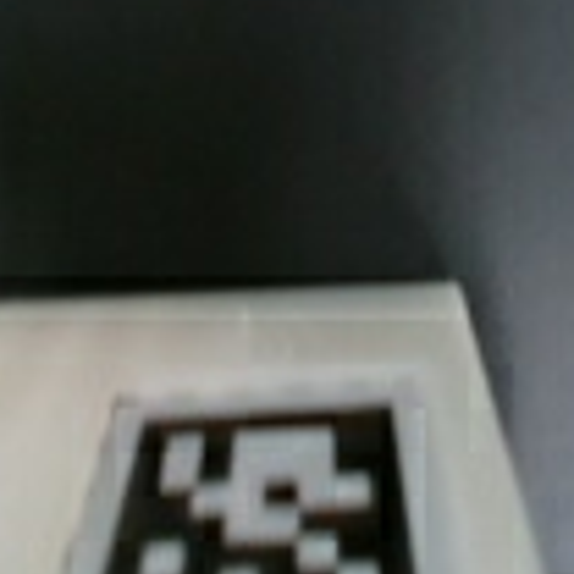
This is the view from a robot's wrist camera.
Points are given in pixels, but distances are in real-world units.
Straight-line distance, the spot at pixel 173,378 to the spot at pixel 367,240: 2.1 centimeters.
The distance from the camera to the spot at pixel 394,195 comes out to 8.3 centimeters.
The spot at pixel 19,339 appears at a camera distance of 8.0 centimeters.
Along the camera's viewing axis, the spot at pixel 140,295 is 8.5 centimeters out.
